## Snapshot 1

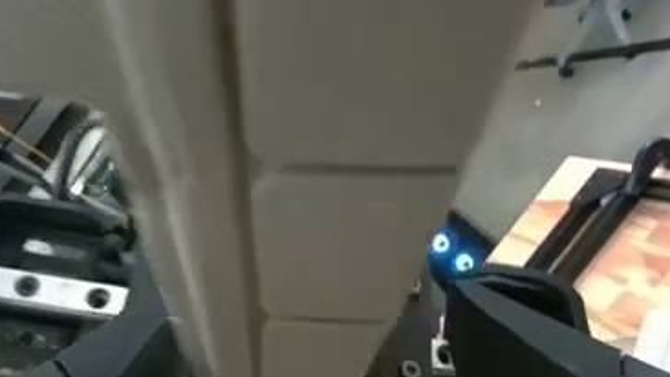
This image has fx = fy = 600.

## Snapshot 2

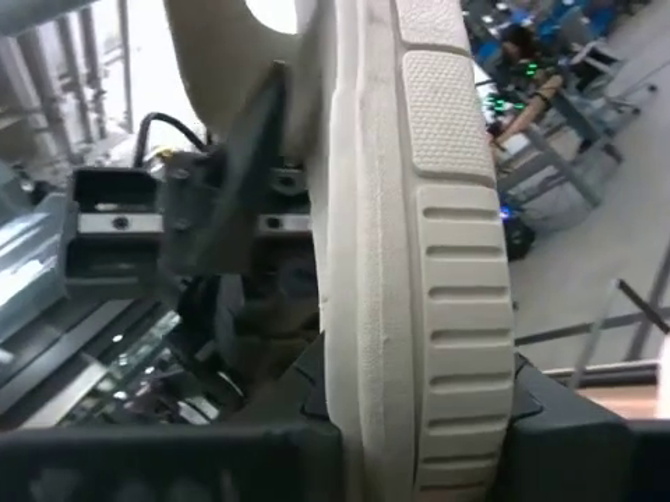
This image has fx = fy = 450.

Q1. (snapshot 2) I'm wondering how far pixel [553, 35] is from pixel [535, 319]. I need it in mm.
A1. 2353

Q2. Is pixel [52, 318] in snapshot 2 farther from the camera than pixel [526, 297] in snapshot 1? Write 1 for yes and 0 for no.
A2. 1

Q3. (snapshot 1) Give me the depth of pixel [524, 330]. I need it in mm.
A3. 86

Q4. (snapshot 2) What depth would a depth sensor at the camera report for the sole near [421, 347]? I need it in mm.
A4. 63

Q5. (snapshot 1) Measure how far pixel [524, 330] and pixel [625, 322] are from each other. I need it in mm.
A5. 619

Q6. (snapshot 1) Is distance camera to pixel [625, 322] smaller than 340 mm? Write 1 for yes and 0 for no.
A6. 0

